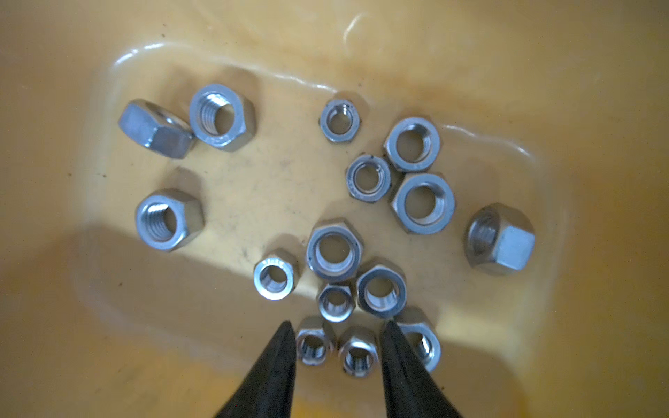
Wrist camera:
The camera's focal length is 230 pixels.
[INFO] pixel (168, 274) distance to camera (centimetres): 11.7
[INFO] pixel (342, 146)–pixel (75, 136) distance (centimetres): 12.2
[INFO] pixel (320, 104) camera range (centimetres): 10.4
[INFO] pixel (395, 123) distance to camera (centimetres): 10.2
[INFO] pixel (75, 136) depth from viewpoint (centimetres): 10.7
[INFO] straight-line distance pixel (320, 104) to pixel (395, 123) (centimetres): 3.4
